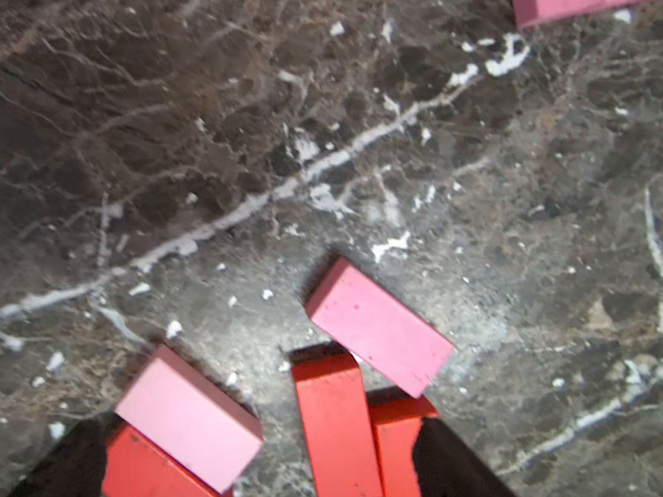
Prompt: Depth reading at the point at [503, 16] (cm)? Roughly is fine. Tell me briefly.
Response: Somewhere near 19 cm.

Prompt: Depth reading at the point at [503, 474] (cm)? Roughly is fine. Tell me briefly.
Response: Somewhere near 24 cm.

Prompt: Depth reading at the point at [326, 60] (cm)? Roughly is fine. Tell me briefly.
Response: Somewhere near 18 cm.

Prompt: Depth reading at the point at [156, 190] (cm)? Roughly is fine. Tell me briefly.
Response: Somewhere near 17 cm.

